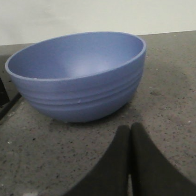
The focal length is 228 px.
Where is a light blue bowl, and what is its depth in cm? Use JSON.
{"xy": [80, 77], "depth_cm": 18.7}
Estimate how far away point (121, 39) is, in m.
0.301
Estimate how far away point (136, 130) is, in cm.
10.4
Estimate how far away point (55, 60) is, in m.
0.298
